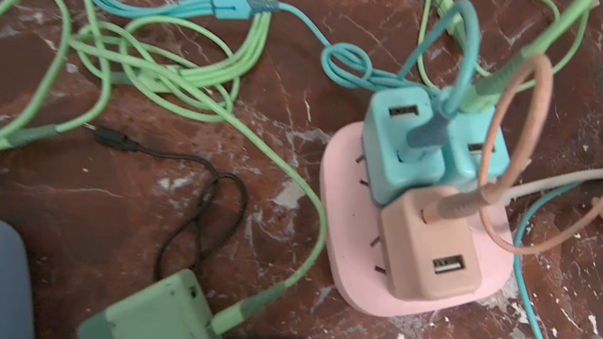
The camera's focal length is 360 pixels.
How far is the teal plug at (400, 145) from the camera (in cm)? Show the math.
True size ~ 4.1 cm
Edge pixels: (388, 89), (410, 187)
Size in pixels = sqrt((410 - 388)**2 + (187 - 89)**2) = 100 px
Depth = focal length * true size / size in pixels = 360 * 4.1 / 100 = 14.8 cm
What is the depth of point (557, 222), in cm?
23.3
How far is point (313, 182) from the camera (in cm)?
21.6
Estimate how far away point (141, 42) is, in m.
0.225
